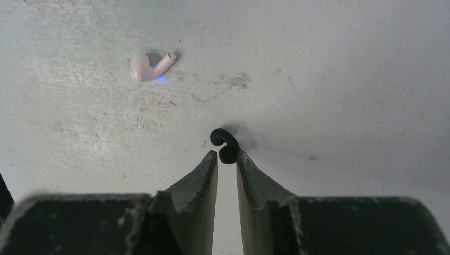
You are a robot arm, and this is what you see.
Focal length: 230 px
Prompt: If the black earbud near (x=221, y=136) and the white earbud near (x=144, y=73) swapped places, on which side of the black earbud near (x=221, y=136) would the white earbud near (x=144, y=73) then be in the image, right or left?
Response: right

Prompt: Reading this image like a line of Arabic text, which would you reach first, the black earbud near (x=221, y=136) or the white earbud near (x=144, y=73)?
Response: the black earbud

